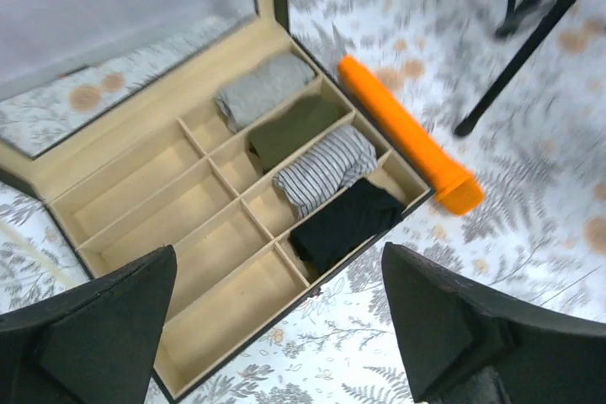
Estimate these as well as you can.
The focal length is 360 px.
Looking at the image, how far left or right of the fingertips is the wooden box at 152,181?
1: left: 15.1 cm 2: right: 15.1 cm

1: left: 15.1 cm

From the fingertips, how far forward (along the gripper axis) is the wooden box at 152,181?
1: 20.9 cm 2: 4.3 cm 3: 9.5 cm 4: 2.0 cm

1: 20.9 cm

